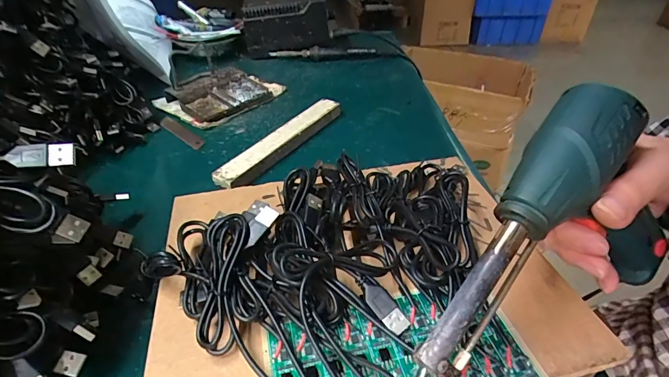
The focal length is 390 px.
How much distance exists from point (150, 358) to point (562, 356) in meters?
0.226

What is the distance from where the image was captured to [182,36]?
25.57 inches

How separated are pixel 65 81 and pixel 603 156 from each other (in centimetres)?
45.9

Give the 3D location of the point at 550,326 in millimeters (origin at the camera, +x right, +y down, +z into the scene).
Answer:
(126, 80, 227)

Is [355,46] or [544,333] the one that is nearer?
[544,333]

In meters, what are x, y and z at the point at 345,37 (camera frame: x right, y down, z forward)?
(0.018, -0.261, 0.672)

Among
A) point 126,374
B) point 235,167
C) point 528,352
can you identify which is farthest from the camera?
point 235,167

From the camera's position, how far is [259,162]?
1.349 feet

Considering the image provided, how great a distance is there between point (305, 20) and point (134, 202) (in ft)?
1.417

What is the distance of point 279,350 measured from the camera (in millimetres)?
216

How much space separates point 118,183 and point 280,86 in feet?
0.904

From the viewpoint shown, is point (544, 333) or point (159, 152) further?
point (159, 152)

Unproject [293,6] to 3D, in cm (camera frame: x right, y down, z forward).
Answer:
(-6.8, -29.8, 63.6)

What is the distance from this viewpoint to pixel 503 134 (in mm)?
1207

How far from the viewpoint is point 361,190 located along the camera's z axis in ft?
0.912

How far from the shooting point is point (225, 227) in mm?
250

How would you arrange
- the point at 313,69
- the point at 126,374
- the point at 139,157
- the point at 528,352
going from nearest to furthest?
the point at 528,352 < the point at 126,374 < the point at 139,157 < the point at 313,69

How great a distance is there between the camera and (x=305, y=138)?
1.536ft

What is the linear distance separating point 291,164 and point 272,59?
1.052 feet

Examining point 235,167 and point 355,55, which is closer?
point 235,167

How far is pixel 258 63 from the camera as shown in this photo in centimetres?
68.0

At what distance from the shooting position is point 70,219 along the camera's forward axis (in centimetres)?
21.3

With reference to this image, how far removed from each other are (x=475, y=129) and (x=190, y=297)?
113.1cm
